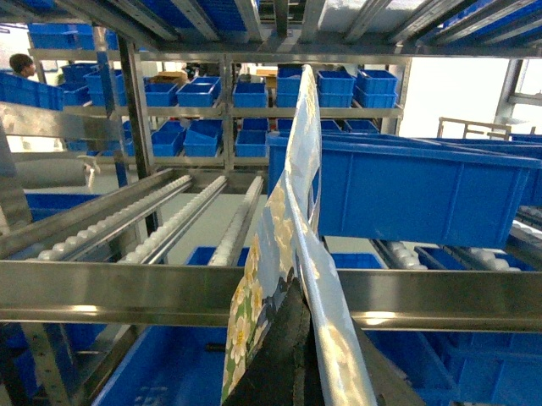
whether the surface at (452, 159) is farther from the viewer than the surface at (344, 381)
(yes/no)

Yes.

whether the surface at (284, 383) is farther from the viewer than the surface at (18, 246)
(yes/no)

No.

whether the surface at (111, 111) is farther from the viewer than the surface at (8, 294)
(yes/no)

Yes.

How far off is the surface at (420, 238) from whoever took this picture, in inches? No need to be exact.

25

How far does the surface at (420, 238) sit from the surface at (8, 294), in inches? No need to be exact.

27

Distance of the surface at (452, 159) relative to the surface at (18, 246), in inches? No need to be exact.

31

how far away is the surface at (344, 381) from the surface at (111, 111)
In inches, please. No need to be exact.

52

